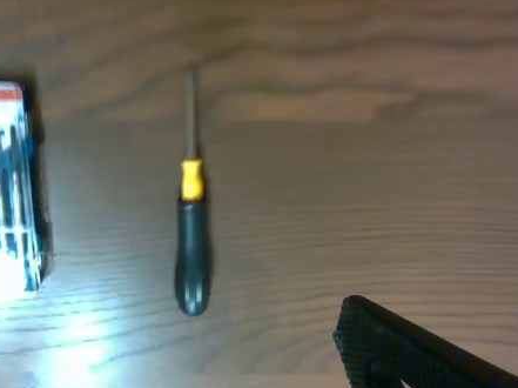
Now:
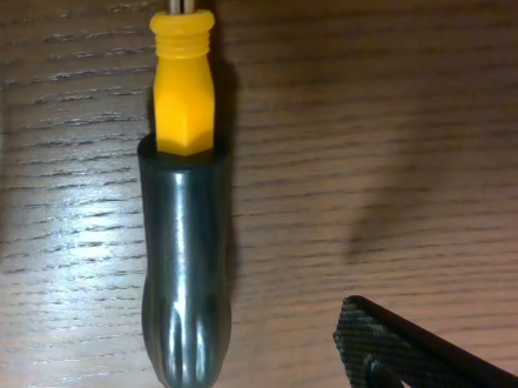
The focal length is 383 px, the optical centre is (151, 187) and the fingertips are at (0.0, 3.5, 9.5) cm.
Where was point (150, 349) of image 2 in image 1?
[177, 294]
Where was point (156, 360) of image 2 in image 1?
[179, 296]
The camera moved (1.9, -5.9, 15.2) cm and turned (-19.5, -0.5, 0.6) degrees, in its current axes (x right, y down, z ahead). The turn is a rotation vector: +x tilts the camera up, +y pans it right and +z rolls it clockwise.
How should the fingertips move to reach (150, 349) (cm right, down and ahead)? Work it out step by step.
Same point in image 1: (177, 294)
Lens distortion: small
With the camera's turn undone = (177, 294) rotated by (19.5, 0.5, -0.6) degrees = (180, 161)
Shift in y = 161 - 349 = -188 px
Pixels from centre = 161 - 187 = -26 px
Depth = (focal length * move down - pixels from centre * move ahead) / shift = (383 * (-5.9) - (-26) * 15.2) / (-188) = (-2259.7 - (-395.2)) / (-188) = -1864.5 / (-188) = 9.9 cm
Right of the camera = (x - centre x) * depth / focal length = (150 - 151) * 9.9 / 383 = 0.0 cm
Down from the camera = (y - centre y) * depth / focal length = (349 - 187) * 9.9 / 383 = 4.2 cm
From the fingertips = (right, down, depth) - fingertips = (0.0, 4.2, 9.9) - (0.0, 3.5, 9.5) = (0.0, 0.7, 0.4) cm
Is that point where the fingertips would close? yes
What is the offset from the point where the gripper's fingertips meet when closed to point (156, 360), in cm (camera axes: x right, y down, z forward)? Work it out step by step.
Same point in image 1: (179, 296)
Lens distortion: small
With the camera's turn undone = (179, 296) rotated by (19.5, 0.5, -0.6) degrees = (182, 163)
Shift in y = 163 - 360 = -197 px
Pixels from centre = 163 - 187 = -24 px
Depth = (focal length * move down - pixels from centre * move ahead) / shift = (383 * (-5.9) - (-24) * 15.2) / (-197) = (-2259.7 - (-364.8)) / (-197) = -1894.9 / (-197) = 9.6 cm
Right of the camera = (x - centre x) * depth / focal length = (156 - 151) * 9.6 / 383 = 0.1 cm
Down from the camera = (y - centre y) * depth / focal length = (360 - 187) * 9.6 / 383 = 4.3 cm
From the fingertips = (right, down, depth) - fingertips = (0.1, 4.3, 9.6) - (0.0, 3.5, 9.5) = (0.1, 0.8, 0.1) cm
Is that point where the fingertips would close? yes
